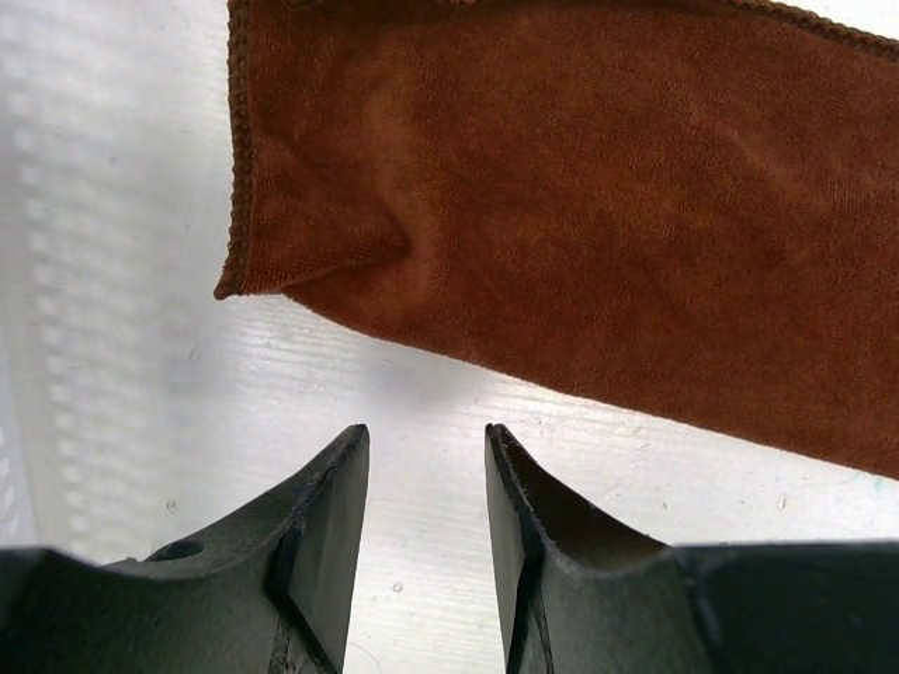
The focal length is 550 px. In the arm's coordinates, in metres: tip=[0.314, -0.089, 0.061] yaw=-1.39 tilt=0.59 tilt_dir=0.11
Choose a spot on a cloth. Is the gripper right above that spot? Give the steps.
Cloth: pixel (620, 202)
Going straight down, the gripper lands at: (427, 375)
Offset right in the image ≈ 0.063 m
Offset up in the image ≈ 0.061 m
Image right, in the arm's axes = (cos(yaw), sin(yaw)) = (cos(-1.39), sin(-1.39)) = (0.180, -0.984)
Image up, in the arm's axes = (-sin(yaw), cos(yaw)) = (0.984, 0.180)
Move = offset right * image right + offset up * image up = 0.063 * (0.180, -0.984) + 0.061 * (0.984, 0.180) = (0.071, -0.051) m
Target = tip + move = (0.314, -0.089) + (0.071, -0.051) = (0.385, -0.140) m
Distance to move = sqrt(0.071^2 + (-0.051)^2) = 0.087 m
Lined up (within 0.02 m)? 0.087 >= 0.02, so no
